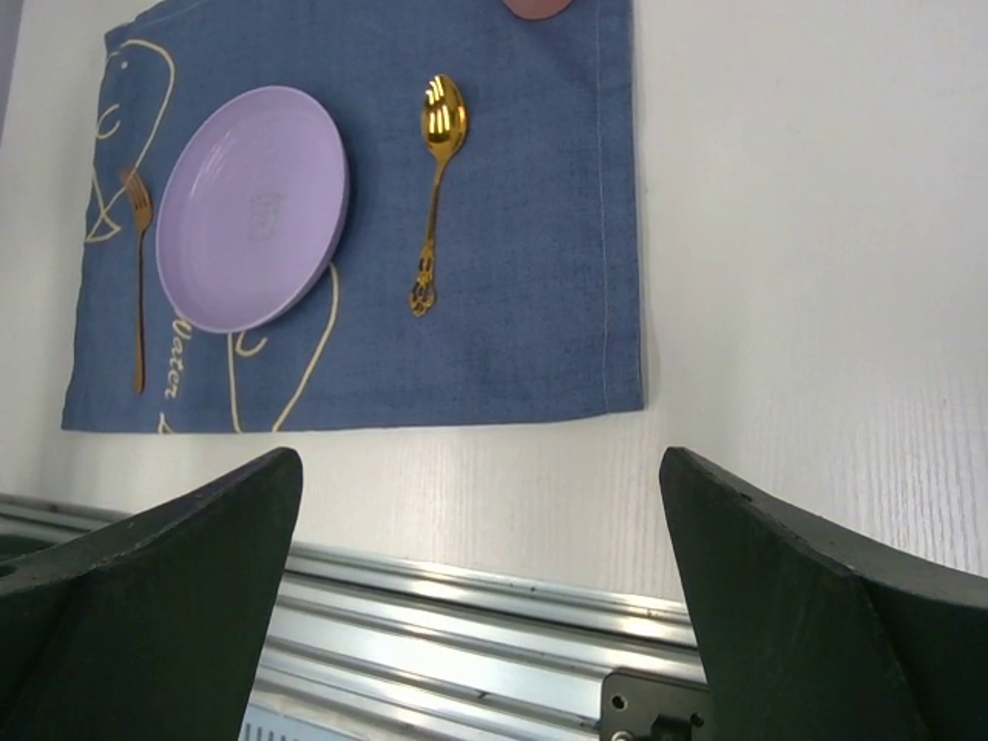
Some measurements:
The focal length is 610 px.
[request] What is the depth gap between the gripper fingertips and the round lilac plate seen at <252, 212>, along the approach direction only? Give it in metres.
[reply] 0.341 metres
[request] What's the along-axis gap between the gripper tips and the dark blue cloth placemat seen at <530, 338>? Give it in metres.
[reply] 0.179 metres
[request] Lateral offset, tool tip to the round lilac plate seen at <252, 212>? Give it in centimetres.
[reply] left by 19.4 centimetres
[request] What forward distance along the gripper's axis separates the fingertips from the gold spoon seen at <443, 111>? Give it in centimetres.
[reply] 32.3 centimetres
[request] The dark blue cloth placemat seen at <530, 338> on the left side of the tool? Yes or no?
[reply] no
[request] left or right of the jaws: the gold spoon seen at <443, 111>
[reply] left
